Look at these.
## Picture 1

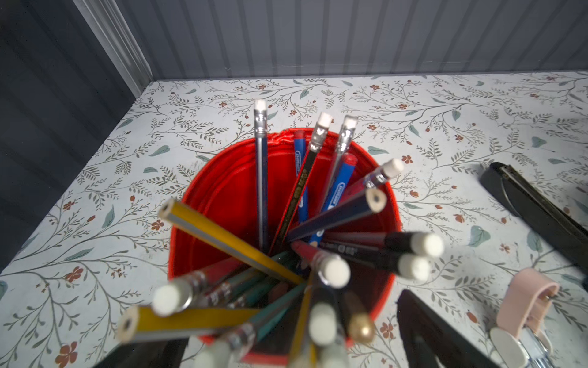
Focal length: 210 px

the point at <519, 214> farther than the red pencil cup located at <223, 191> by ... 0.12m
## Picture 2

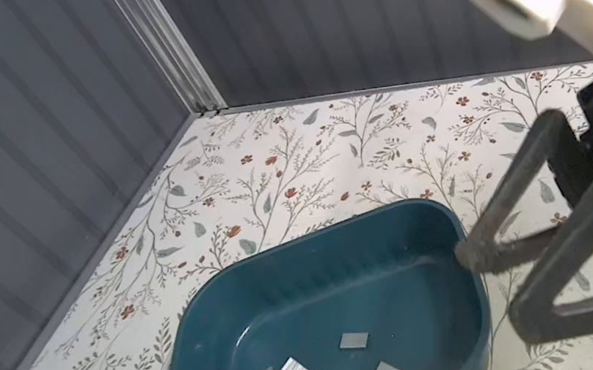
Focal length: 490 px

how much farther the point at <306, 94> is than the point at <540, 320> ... 0.66m
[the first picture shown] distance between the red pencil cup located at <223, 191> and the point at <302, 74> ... 0.47m
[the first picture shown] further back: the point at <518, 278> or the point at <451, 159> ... the point at <451, 159>
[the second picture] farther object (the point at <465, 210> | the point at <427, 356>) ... the point at <465, 210>
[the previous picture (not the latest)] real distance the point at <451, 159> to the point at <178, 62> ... 0.59m
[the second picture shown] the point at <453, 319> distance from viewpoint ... 0.40m
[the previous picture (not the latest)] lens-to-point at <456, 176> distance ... 0.29m
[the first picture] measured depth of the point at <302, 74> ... 0.51m
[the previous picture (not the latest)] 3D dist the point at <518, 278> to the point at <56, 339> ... 0.41m
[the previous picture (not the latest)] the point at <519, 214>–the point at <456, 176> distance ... 0.08m
